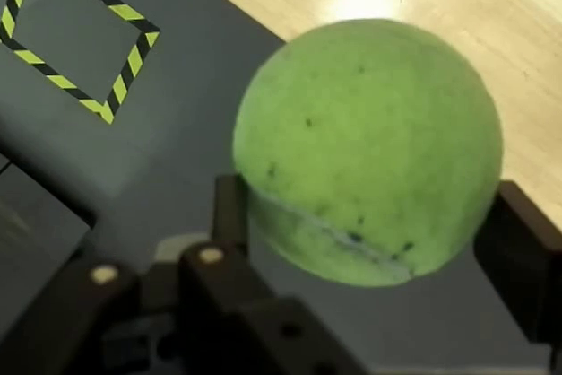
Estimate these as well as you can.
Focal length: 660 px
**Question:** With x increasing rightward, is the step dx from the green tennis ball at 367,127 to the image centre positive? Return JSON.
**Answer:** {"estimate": "no"}

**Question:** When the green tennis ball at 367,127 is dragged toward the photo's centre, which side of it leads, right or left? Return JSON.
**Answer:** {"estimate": "left"}

